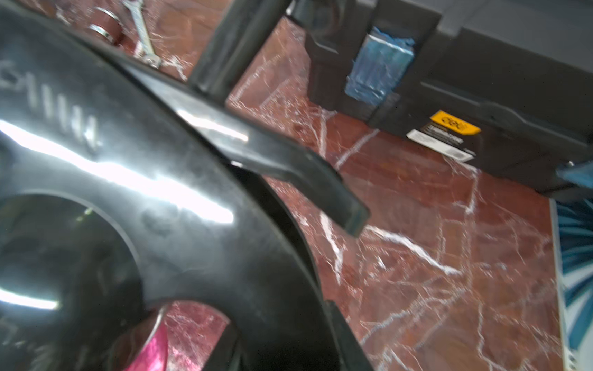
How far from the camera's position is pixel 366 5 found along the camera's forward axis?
0.197 m

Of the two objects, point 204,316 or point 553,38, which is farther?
point 204,316

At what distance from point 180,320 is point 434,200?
35.2 centimetres

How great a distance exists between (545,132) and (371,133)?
175 millimetres

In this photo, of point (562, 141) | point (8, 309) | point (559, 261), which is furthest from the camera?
point (559, 261)

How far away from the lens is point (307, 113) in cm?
35.0

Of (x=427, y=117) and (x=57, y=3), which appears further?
(x=57, y=3)

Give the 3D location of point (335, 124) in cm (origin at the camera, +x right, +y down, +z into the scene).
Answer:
(5.7, -8.6, 34.9)

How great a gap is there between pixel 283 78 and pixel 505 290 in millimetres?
401

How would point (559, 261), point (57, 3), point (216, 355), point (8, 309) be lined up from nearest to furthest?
point (8, 309) < point (216, 355) < point (559, 261) < point (57, 3)

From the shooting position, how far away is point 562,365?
293mm

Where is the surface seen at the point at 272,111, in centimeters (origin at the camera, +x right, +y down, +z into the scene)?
(-3.7, -10.3, 34.5)

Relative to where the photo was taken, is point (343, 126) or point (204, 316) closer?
point (204, 316)

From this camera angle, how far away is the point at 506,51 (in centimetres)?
19.7

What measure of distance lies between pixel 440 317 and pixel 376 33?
30.5 cm

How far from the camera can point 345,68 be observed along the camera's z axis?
0.843 ft

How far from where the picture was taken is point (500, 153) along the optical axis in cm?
29.7

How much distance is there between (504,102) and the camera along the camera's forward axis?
0.234 metres

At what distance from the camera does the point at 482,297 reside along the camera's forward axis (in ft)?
0.998

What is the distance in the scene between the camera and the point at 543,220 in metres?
0.341

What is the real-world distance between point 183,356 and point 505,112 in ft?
1.355

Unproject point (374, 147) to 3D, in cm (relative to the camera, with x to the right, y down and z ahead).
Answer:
(11.3, -5.3, 34.5)

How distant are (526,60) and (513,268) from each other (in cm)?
24.6
